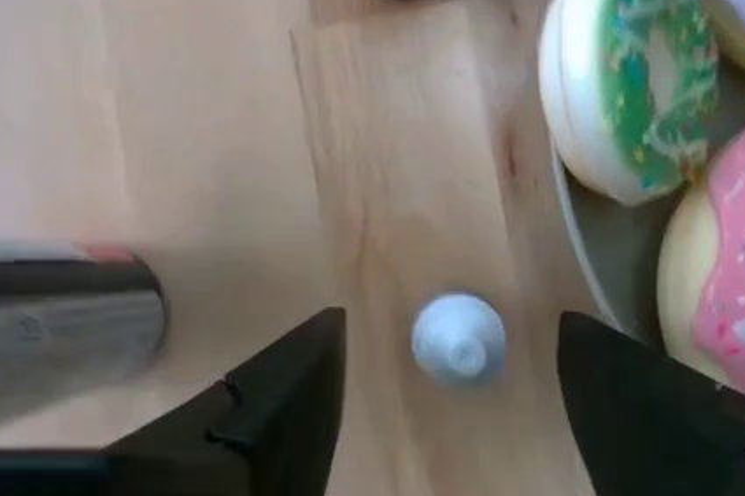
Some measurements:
which way does the white-capped food coloring bottle need to move to get to the round plate at 602,263? left or right?

right

If the white-capped food coloring bottle is your reference, is the round plate at 602,263 up or down in this image?

up

